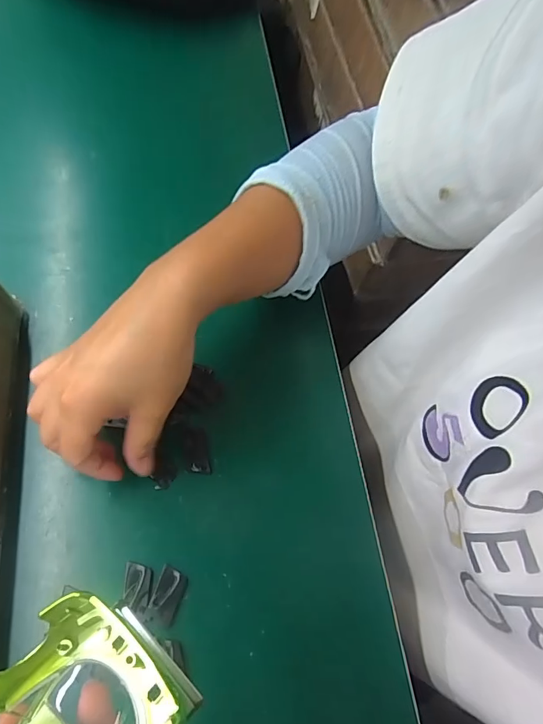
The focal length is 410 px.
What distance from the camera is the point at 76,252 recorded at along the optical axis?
13.40 inches

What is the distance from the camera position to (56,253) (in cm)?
33.9

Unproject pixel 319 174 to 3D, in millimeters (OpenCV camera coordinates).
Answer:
(22, -105, 293)

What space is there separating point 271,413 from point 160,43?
1.534 ft

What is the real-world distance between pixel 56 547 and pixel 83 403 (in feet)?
0.350

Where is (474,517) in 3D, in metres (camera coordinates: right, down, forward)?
(0.103, 0.086, 0.226)

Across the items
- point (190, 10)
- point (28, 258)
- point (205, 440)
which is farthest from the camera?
point (190, 10)

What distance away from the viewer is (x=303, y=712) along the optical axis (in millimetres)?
203

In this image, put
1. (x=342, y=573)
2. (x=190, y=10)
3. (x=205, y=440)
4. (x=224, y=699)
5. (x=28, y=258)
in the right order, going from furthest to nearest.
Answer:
(x=190, y=10) → (x=28, y=258) → (x=205, y=440) → (x=342, y=573) → (x=224, y=699)

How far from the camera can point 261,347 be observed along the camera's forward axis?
1.036 ft

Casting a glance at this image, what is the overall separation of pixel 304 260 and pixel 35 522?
241 millimetres

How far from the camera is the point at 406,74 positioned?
0.287 m

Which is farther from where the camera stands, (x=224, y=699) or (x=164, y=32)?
(x=164, y=32)

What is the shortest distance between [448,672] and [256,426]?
201mm

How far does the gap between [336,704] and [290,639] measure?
4.2 centimetres

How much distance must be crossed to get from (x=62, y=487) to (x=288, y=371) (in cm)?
18.0

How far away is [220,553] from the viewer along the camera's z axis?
0.790 feet

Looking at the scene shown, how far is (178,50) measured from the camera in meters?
0.550

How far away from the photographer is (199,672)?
7.85 inches

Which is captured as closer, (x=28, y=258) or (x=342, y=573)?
(x=342, y=573)

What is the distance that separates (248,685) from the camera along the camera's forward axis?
0.667 feet

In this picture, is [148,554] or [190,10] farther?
[190,10]

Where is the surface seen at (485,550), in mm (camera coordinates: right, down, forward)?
(108, 102, 222)
